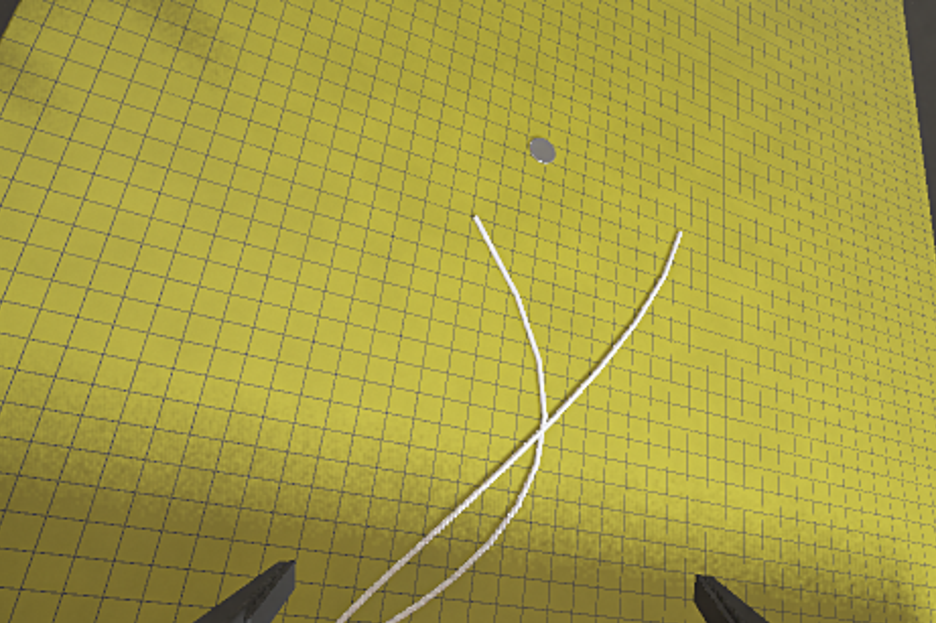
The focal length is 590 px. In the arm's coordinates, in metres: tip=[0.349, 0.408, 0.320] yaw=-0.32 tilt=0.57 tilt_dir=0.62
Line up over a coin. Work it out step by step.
Coin: at (543, 151)
Going straight down, the gripper lands at: (360, 564)
Gap right in the image: about 0.122 m
Gap up in the image: about 0.342 m
Image right, in the arm's axes = (cos(yaw), sin(yaw)) = (cos(-0.32), sin(-0.32)) = (0.949, -0.315)
Image up, in the arm's axes = (-sin(yaw), cos(yaw)) = (0.315, 0.949)
Move = gap right * image right + gap up * image up = 0.122 * (0.949, -0.315) + 0.342 * (0.315, 0.949) = (0.224, 0.286) m
Goal = tip + move = (0.349, 0.408) + (0.224, 0.286) = (0.573, 0.694) m
Length of the move = sqrt(0.224^2 + 0.286^2) = 0.363 m
Lined up already (within 0.02 m)? 0.363 >= 0.02, so no
